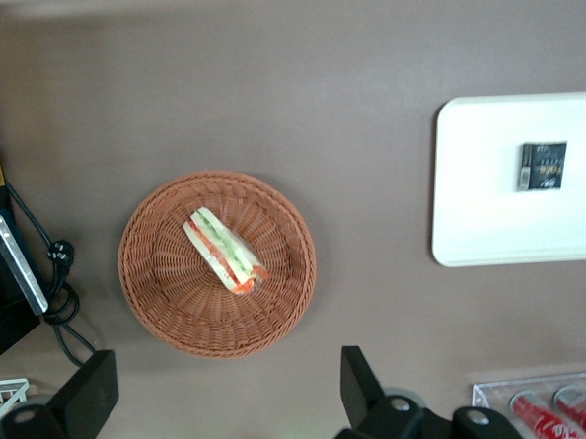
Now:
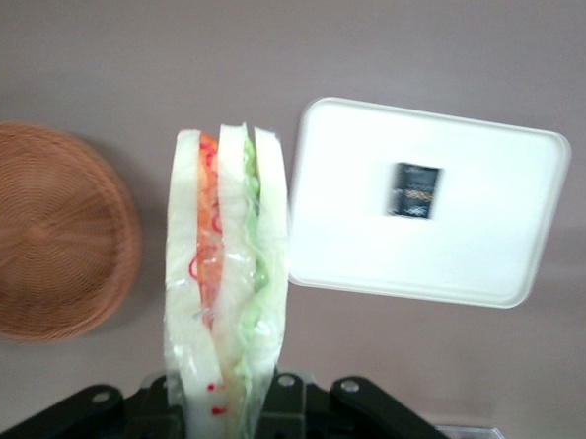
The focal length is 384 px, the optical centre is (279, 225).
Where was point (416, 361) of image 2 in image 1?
[560, 317]
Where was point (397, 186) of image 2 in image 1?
[525, 165]
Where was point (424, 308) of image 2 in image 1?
[562, 268]
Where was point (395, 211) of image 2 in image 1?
[525, 187]
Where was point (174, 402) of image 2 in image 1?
on the gripper
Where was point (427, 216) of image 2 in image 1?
[559, 186]
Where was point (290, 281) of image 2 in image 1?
[440, 265]
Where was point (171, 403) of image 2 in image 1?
on the gripper
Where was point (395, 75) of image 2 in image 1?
[511, 67]
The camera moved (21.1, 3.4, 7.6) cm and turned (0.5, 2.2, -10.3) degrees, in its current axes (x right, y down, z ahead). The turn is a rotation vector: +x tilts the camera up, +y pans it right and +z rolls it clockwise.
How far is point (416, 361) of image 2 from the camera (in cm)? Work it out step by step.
In image 1: (560, 317)
Lens distortion: small
With the camera's turn undone = (560, 317) rotated by (-0.5, -2.2, 10.3) degrees = (518, 364)
Parallax in x = 518 − 416 = 102 px
Pixels from centre = 518 − 279 = 239 px
Depth = (focal length × move right − pixels from centre × move ahead) ÷ parallax = (384 × 21.1 − 239 × 7.6) ÷ 102 = (8102.4 − 1816.4) ÷ 102 = 6286 ÷ 102 = 61.6 cm
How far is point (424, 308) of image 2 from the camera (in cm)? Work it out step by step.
In image 1: (562, 268)
Lens distortion: small
With the camera's turn undone = (562, 268) rotated by (-0.5, -2.2, 10.3) degrees = (528, 318)
Parallax in x = 528 − 424 = 104 px
Pixels from centre = 528 − 279 = 249 px
Depth = (focal length × move right − pixels from centre × move ahead) ÷ parallax = (384 × 21.1 − 249 × 7.6) ÷ 104 = (8102.4 − 1892.4) ÷ 104 = 6210 ÷ 104 = 59.7 cm
